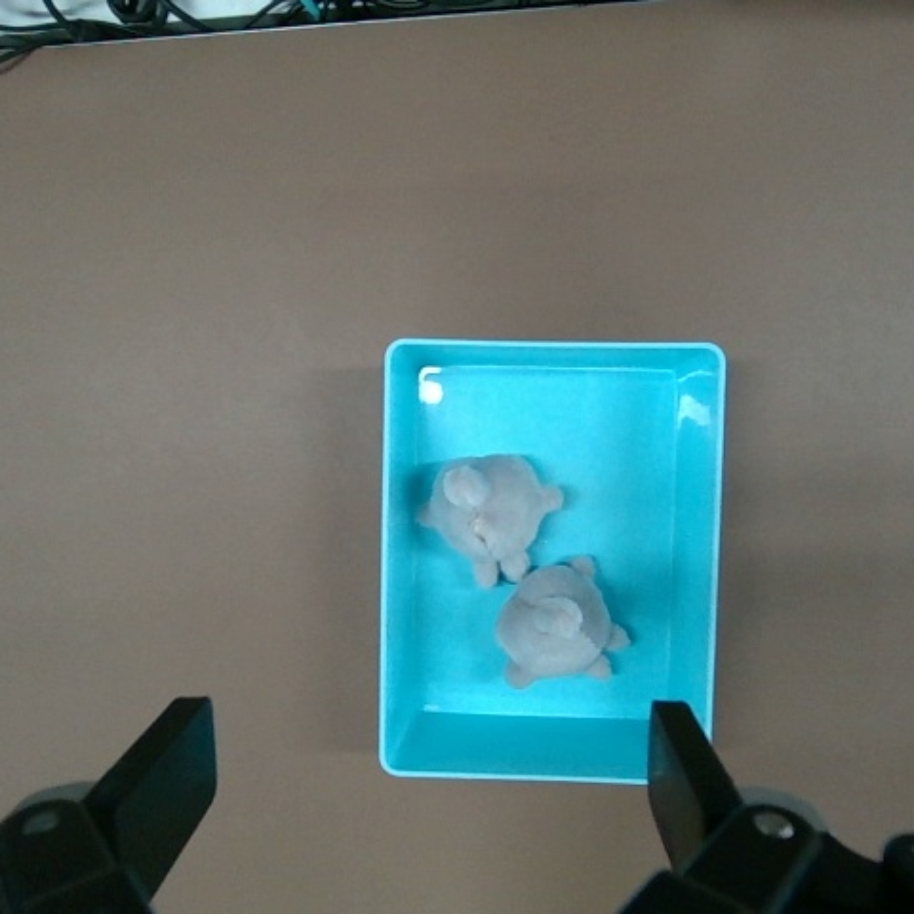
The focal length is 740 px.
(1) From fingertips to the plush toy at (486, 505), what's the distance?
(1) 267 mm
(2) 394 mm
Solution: (2) 394 mm
